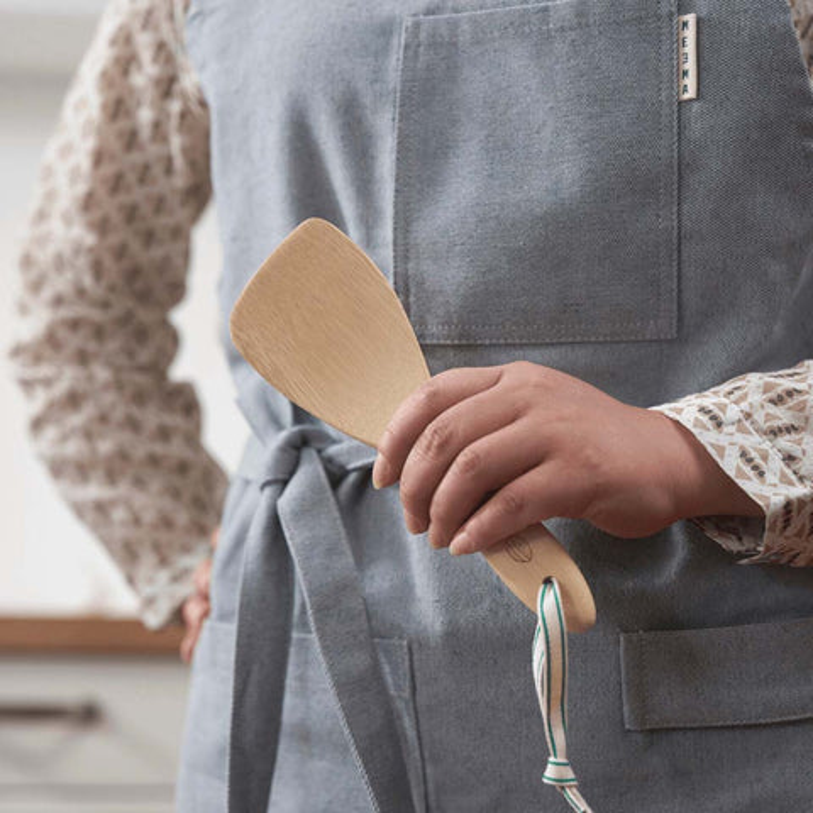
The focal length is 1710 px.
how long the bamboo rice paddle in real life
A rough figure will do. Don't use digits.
Eight inches

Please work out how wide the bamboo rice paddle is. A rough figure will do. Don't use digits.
Two inches

